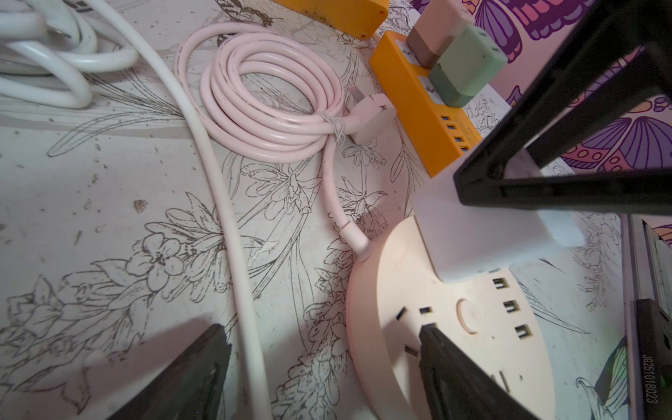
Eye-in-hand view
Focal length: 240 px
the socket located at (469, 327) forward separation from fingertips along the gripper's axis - 0.8 centimetres
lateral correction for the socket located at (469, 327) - right
